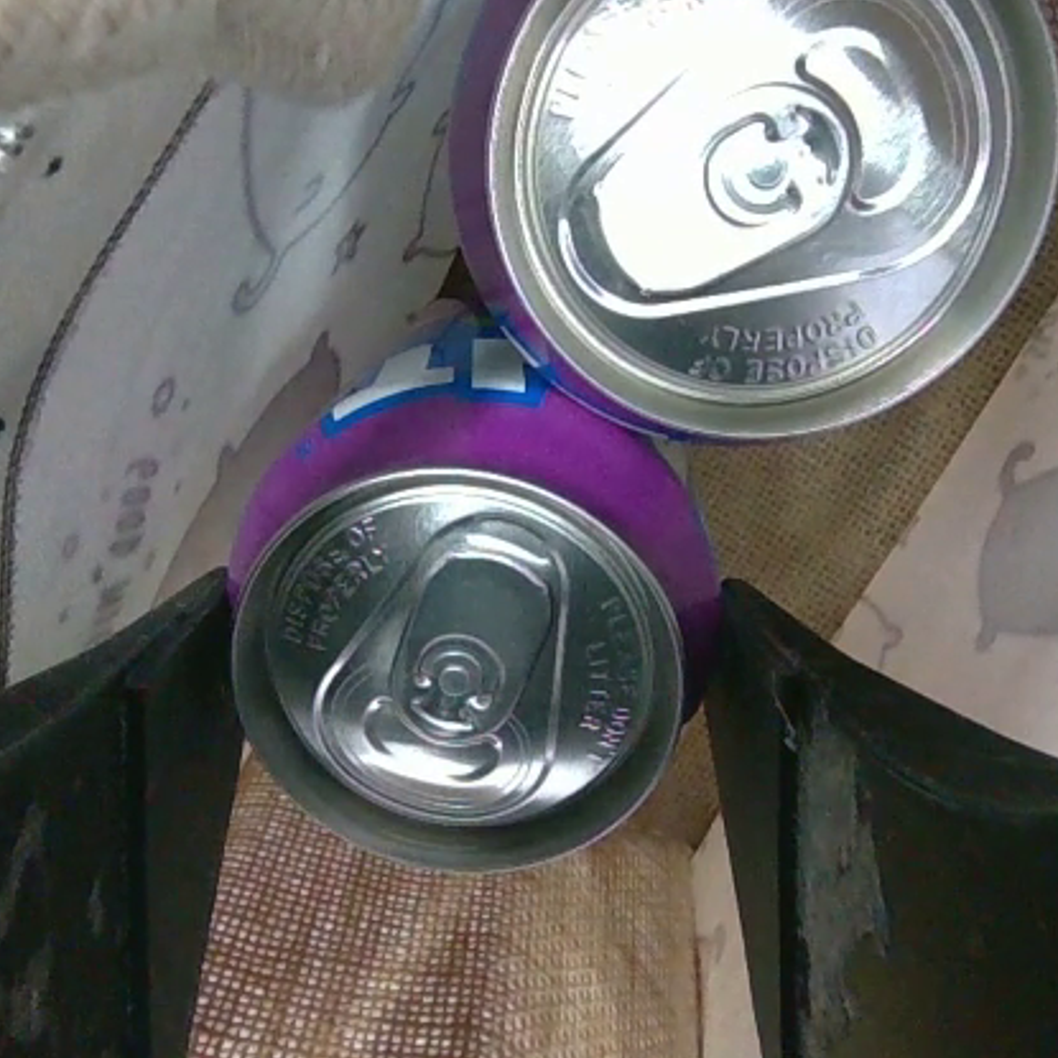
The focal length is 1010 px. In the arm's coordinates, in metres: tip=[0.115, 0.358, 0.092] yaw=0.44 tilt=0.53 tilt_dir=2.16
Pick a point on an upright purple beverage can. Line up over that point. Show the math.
Upright purple beverage can: pixel (467, 666)
Spot straight below the gripper: (503, 585)
Error right in the picture ≈ -0.001 m
Error up in the picture ≈ 0.006 m, after correcting for the viewing angle (in raw pixels, the point is below the landing spot)
Picture right, in the arm's axes = (cos(yaw), sin(yaw)) = (cos(0.44), sin(0.44)) = (0.905, 0.426)
Picture up, in the arm's axes = (-sin(yaw), cos(yaw)) = (-0.426, 0.905)
Move = error right × picture right + error up × picture up = -0.001 × (0.905, 0.426) + 0.006 × (-0.426, 0.905) = (-0.003, 0.005) m
Goal = tip + move = (0.115, 0.358) + (-0.003, 0.005) = (0.112, 0.363) m
Length of the move = √((-0.003)² + 0.005²) = 0.006 m
Lined up before the move (within 0.02 m)? 0.006 < 0.02, so yes
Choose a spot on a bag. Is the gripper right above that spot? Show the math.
Bag: pixel (457, 967)
Spot straight below the gripper: (503, 585)
Error right in the picture ≈ -0.008 m
Error up in the picture ≈ -0.079 m
Picture right, in the arm's axes = (cos(yaw), sin(yaw)) = (cos(0.44), sin(0.44)) = (0.905, 0.426)
Picture up, in the arm's axes = (-sin(yaw), cos(yaw)) = (-0.426, 0.905)
Move = error right × picture right + error up × picture up = -0.008 × (0.905, 0.426) + (-0.079) × (-0.426, 0.905) = (0.026, -0.075) m
Goal = tip + move = (0.115, 0.358) + (0.026, -0.075) = (0.141, 0.283) m
Length of the move = √(0.026² + (-0.075)²) = 0.079 m
Lined up (within 0.02 m)? 0.079 ≥ 0.02, so no
